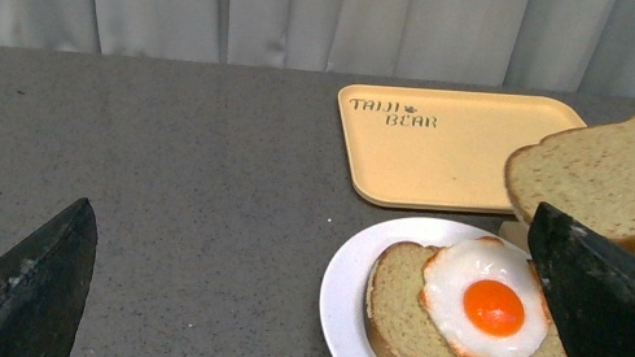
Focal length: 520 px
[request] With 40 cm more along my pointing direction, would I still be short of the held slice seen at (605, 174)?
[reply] no
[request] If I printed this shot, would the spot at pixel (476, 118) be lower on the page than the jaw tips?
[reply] no
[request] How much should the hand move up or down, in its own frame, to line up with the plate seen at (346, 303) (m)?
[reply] 0.248 m down
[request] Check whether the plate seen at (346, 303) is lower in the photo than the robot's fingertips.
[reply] yes
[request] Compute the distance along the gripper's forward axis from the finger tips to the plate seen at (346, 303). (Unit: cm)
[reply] 19.3 cm
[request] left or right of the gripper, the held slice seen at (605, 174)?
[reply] right
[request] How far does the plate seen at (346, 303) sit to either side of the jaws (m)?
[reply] 0.055 m to the right
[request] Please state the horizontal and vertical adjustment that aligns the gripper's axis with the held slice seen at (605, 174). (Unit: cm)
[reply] 21.8 cm to the right, then 13.2 cm down
